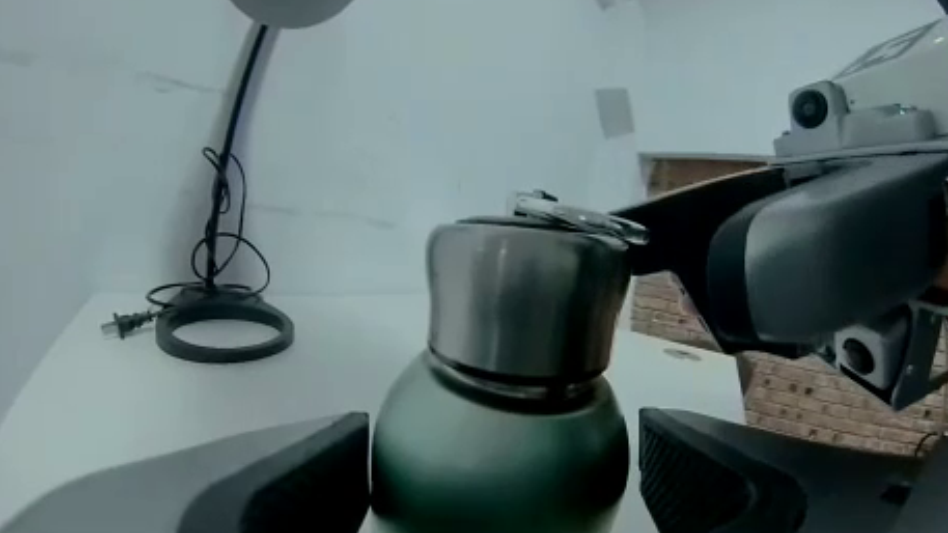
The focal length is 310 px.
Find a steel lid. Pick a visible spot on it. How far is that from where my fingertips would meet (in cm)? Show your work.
Where the fingertips would meet: pixel (532, 405), depth ≈ 11.0 cm
Steel lid: pixel (521, 289), depth ≈ 7.7 cm
Forward = object depth − fingertip depth = 7.7 − 11.0 = -3.3 cm
Right of the fingertips ≈ -0.5 cm
Down from the fingertips ≈ -4.7 cm
Total distance = √(forward² + right² + down²) = √((-3.3)² + (-0.5)² + (-4.7)²) = 5.8 cm
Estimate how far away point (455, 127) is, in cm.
69.9
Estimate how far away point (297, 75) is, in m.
0.407
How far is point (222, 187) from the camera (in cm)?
31.0
